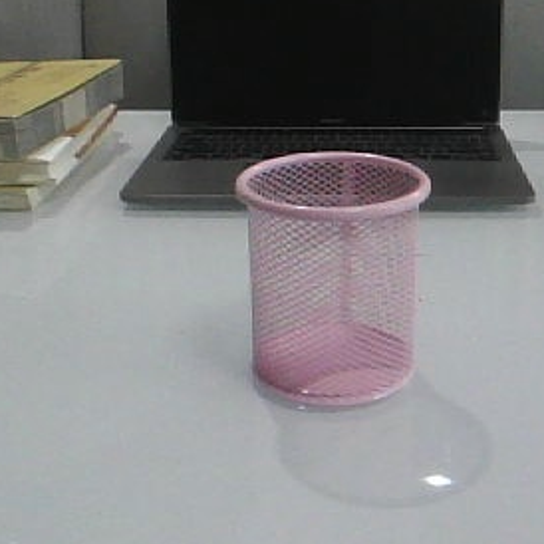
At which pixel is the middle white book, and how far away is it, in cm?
(46, 161), 71.5 cm
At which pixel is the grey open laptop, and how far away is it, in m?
(372, 22), 0.872 m
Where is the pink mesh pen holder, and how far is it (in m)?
(334, 235), 0.419 m
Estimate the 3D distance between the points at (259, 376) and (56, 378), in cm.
10.4
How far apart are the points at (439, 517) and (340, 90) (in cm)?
57.8
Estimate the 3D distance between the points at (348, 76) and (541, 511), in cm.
58.1
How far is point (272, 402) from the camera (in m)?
0.462
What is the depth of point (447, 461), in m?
0.420
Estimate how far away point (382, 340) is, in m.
0.447
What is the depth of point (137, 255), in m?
0.640
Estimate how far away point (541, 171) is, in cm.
80.2
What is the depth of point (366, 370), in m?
0.450
